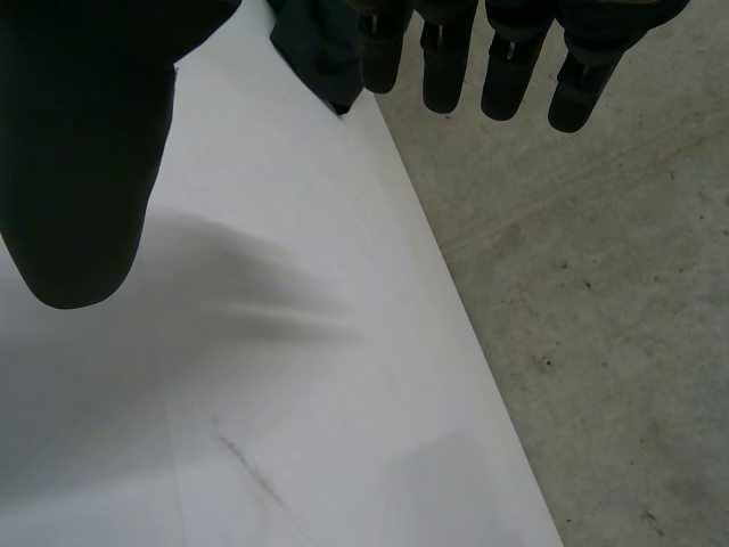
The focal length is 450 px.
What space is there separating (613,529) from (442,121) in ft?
2.053

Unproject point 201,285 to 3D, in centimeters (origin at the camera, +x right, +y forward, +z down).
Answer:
(-7.6, 21.4, 0.7)

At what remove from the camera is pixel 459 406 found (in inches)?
17.60

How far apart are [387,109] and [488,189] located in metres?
0.251

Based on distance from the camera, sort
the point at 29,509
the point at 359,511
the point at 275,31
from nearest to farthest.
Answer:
1. the point at 29,509
2. the point at 359,511
3. the point at 275,31

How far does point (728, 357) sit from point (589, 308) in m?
0.153

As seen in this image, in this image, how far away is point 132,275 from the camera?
0.605 feet

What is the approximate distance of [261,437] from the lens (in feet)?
0.664

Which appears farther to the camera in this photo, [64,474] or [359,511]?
[359,511]

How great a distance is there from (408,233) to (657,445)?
1.289 feet

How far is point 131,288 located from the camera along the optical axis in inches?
7.12

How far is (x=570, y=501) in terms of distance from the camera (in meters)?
0.565

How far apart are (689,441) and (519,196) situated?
0.373 m

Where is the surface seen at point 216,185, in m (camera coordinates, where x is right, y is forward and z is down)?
(-0.083, 0.260, -0.049)

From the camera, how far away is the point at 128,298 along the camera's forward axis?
6.98 inches

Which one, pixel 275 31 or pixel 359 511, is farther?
pixel 275 31

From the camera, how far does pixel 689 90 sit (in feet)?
1.903

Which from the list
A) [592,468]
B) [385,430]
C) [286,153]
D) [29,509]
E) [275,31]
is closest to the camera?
[29,509]

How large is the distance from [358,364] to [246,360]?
107 millimetres

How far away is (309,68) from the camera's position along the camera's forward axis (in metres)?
0.507

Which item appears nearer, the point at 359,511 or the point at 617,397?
the point at 359,511

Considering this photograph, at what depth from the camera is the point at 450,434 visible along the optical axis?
39.0 centimetres

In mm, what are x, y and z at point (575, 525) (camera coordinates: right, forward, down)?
(270, 558, 322)
